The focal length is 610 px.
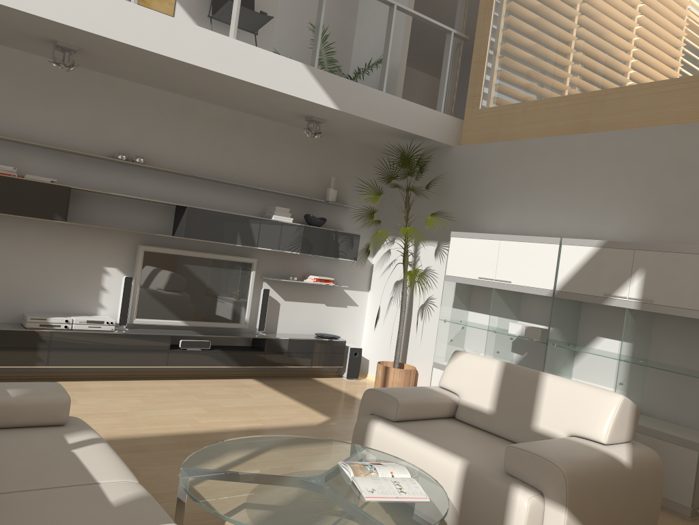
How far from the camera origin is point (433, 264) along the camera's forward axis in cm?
649

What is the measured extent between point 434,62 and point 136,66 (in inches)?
316

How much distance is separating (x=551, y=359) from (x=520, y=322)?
71 cm

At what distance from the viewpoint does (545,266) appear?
193 inches

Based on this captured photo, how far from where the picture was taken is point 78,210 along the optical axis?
5319mm

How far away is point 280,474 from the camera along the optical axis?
2720mm

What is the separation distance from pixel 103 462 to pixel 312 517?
2.89 feet

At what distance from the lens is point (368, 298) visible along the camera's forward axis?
24.0 feet

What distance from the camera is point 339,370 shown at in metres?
7.04

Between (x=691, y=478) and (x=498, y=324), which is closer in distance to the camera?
(x=691, y=478)

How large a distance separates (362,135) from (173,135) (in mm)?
1980

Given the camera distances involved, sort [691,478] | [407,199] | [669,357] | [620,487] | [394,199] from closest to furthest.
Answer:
[620,487] → [691,478] → [669,357] → [407,199] → [394,199]

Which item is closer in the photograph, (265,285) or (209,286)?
(209,286)

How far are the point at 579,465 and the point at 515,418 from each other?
0.74 m

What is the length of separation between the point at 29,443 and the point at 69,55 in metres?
3.31

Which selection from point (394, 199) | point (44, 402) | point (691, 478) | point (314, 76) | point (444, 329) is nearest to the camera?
point (44, 402)

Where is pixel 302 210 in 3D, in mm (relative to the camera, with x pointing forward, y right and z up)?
(6674, -523, 576)

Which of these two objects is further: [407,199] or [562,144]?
[407,199]

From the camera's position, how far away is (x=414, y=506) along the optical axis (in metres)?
2.55

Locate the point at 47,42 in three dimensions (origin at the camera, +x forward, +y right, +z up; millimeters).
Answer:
(4631, -2311, 1679)

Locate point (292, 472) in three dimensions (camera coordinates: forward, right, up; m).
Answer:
(2.76, -0.26, -0.96)

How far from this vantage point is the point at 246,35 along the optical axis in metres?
6.11

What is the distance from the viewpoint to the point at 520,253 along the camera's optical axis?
511 centimetres
